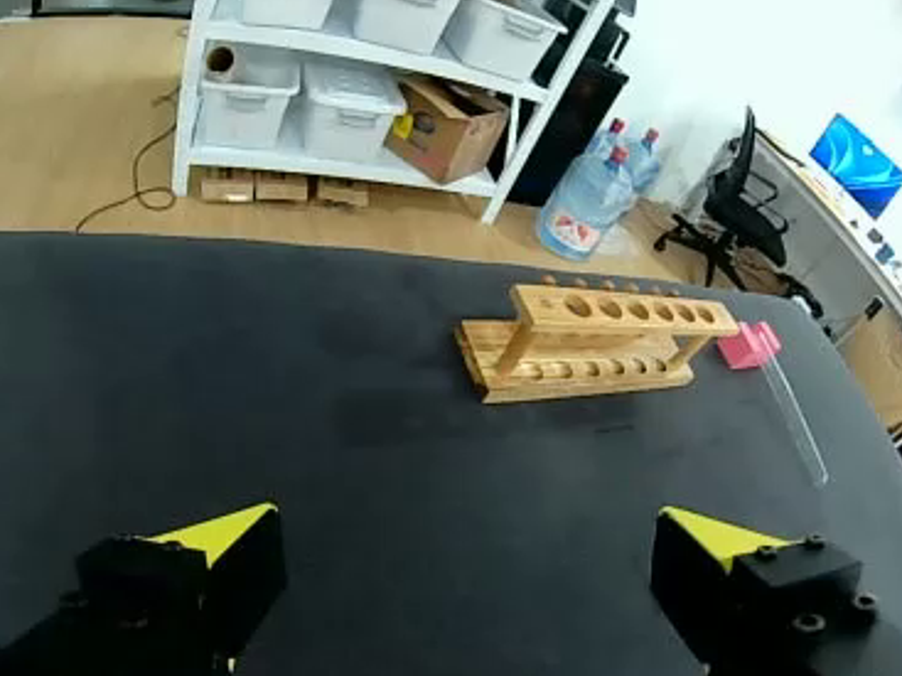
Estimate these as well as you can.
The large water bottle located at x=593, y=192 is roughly 25.3 cm across.
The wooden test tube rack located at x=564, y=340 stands 8.4 cm high.
